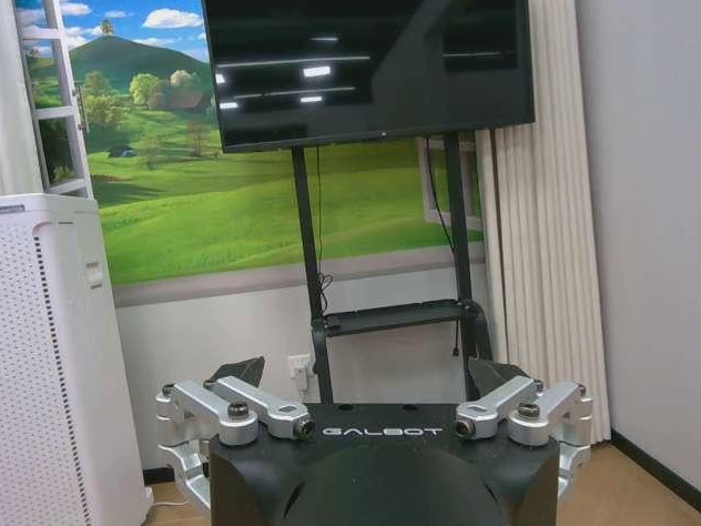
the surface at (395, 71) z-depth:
1.3 meters
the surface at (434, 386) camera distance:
1.7 meters
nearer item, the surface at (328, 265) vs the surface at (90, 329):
the surface at (90, 329)
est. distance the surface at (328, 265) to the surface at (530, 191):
0.7 meters
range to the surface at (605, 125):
1.4 meters
